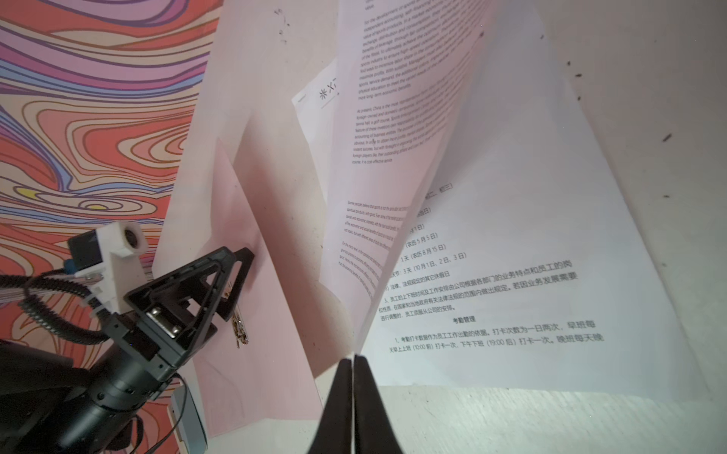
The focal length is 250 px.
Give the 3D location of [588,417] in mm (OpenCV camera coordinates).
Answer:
(140, 104, 149)

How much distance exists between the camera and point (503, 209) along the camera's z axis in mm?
171

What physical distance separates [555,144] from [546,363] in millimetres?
127

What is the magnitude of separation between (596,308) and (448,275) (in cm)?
8.4

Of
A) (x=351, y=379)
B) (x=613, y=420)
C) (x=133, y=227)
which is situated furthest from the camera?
(x=133, y=227)

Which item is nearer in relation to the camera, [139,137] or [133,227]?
[133,227]

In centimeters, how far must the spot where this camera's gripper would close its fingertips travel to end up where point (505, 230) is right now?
13.9

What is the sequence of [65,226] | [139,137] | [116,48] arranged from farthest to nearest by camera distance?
[65,226]
[139,137]
[116,48]

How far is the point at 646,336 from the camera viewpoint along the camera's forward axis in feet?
0.435

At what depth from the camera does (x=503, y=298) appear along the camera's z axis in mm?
174

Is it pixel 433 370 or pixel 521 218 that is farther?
pixel 433 370

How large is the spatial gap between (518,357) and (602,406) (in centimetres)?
4.3

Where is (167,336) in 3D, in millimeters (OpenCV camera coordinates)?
(-142, 80, 199)

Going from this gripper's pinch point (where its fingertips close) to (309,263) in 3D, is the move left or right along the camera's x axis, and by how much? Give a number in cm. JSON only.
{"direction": "left", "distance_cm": 4.7}

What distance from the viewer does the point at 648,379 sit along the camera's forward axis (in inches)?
5.24

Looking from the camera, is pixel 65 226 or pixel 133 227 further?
pixel 65 226

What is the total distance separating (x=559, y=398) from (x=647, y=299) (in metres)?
0.074

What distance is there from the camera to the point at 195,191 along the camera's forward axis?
53.1 centimetres

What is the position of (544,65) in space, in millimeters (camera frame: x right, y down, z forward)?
(117, -91, 152)

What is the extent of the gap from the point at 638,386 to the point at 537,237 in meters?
0.085

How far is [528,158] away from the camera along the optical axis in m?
0.161

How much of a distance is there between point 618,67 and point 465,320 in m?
0.164

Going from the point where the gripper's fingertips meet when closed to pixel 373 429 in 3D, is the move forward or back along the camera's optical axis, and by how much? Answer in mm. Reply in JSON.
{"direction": "back", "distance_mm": 33}

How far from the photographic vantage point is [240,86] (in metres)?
0.388

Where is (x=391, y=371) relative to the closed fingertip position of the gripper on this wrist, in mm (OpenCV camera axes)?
(39, 76, 142)

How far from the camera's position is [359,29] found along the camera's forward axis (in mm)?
238

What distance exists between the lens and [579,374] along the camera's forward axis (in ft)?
0.493
